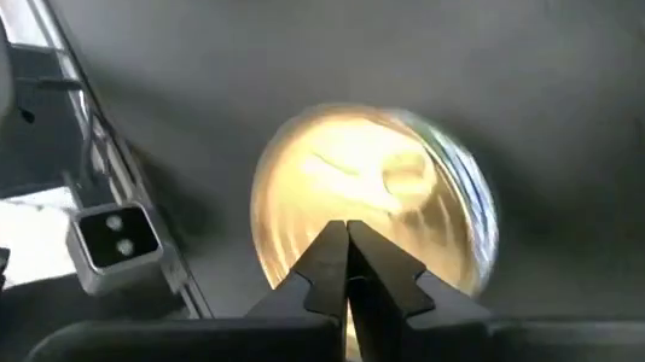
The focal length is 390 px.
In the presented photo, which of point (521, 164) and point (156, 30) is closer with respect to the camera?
point (521, 164)

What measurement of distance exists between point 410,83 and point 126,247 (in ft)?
0.643

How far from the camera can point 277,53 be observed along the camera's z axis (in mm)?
183

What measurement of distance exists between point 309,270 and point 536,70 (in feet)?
0.321

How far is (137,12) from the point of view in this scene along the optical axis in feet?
0.826

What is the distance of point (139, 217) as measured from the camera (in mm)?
255

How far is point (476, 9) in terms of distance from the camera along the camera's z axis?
0.425 feet

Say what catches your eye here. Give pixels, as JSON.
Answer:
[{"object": "gold-lidded tin", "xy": [366, 193]}]

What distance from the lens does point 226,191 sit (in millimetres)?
218

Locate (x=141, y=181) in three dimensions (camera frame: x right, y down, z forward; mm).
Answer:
(-126, 0, 272)

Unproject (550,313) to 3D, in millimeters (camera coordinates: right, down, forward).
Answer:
(73, 43, 129)

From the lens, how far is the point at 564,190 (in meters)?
0.122

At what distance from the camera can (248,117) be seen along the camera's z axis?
7.89 inches

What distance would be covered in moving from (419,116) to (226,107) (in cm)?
10.9

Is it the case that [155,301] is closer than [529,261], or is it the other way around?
[529,261]

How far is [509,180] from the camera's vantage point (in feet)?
0.429

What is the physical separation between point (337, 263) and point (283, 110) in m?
0.120

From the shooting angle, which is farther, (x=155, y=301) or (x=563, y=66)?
(x=155, y=301)
